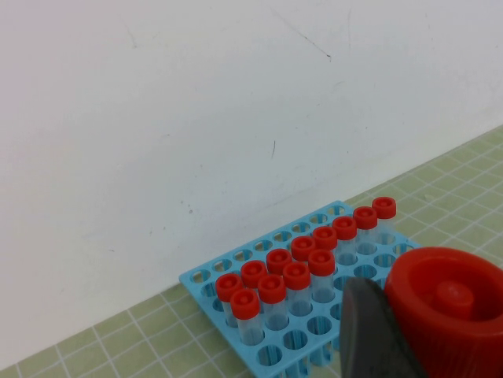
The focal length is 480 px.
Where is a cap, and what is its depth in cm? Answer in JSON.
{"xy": [278, 257], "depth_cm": 58.1}
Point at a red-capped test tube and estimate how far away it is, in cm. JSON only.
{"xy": [228, 283], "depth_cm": 55.6}
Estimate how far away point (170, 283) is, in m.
0.712
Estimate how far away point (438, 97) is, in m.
0.824
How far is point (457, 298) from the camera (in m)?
0.105
